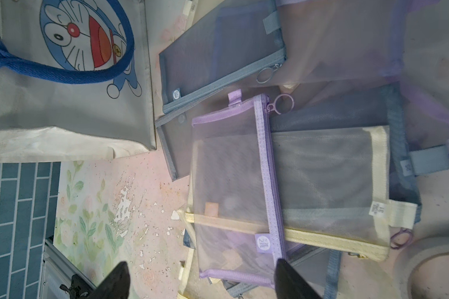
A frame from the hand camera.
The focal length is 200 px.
If things can only be pushed rightward in the camera's view, which of the purple-trimmed pouch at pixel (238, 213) or the tape roll should be pushed to widen the gap between them?
The tape roll
In a mirrored copy of this image, which would be further left, the purple-trimmed pouch or the tape roll?
The tape roll
Plotting raw top-origin pixel (x, y) centers on a standard y-up chart, which point sits nearer the chart's top, the tape roll or the purple-trimmed pouch?
The tape roll
